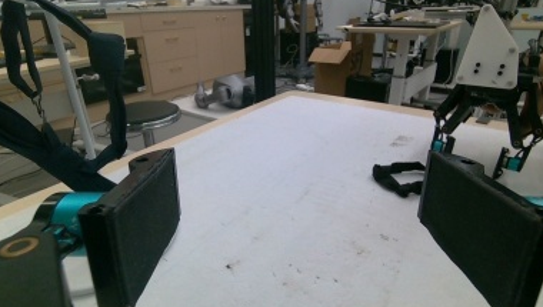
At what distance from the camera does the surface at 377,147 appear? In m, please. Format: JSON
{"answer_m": 0.47}

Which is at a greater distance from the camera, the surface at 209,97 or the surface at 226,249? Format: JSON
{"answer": "surface at 209,97"}

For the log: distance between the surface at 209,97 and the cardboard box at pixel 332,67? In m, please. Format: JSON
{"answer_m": 1.03}

